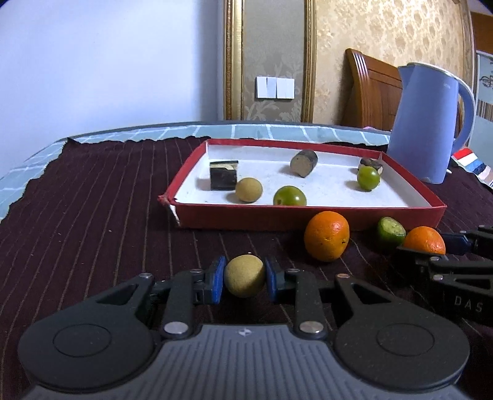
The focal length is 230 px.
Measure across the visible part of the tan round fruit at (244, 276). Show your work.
Physical span ≈ 2.7 cm
Endpoints: (244, 254), (244, 298)
Span in the image = 298 - 254 = 44 px
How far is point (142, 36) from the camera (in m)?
0.663
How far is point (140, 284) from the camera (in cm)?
8.4
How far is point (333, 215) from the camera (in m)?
0.182
